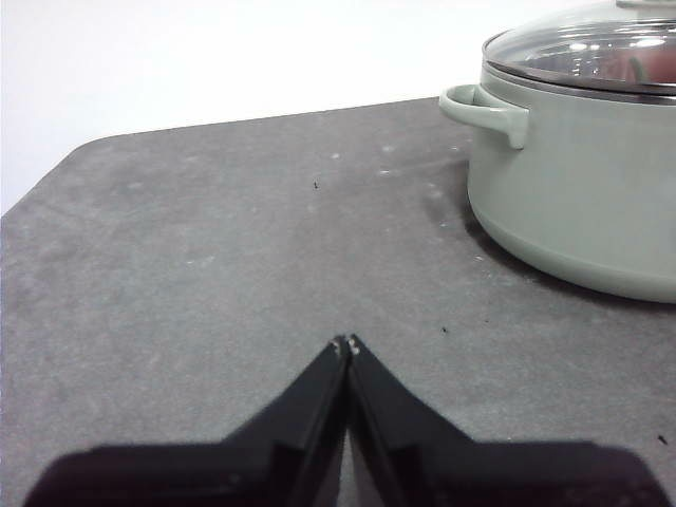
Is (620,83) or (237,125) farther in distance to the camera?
(237,125)

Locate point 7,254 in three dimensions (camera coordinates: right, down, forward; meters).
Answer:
(-0.314, 0.000, 0.447)

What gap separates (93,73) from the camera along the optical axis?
0.683 metres

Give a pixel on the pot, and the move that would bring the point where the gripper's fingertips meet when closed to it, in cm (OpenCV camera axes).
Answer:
(576, 180), offset (13.2, -6.9, 14.3)

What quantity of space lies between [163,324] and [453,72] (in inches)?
24.47

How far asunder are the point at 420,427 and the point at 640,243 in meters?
0.242

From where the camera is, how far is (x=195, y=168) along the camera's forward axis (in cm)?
58.9

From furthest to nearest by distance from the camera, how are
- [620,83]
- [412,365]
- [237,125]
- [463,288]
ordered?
[237,125], [463,288], [412,365], [620,83]

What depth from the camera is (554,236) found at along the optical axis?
0.301m

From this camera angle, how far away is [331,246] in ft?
1.332

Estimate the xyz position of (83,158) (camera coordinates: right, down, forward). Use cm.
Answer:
(-36.2, -13.2, 66.8)

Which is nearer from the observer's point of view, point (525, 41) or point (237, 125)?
point (525, 41)

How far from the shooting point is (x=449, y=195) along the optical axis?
18.25 inches

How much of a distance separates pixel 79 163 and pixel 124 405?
0.487 meters

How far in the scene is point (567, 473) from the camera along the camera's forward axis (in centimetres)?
5.3

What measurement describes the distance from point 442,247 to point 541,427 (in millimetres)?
175

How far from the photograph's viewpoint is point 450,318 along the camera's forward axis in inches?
12.44

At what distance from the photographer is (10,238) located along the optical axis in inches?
18.61
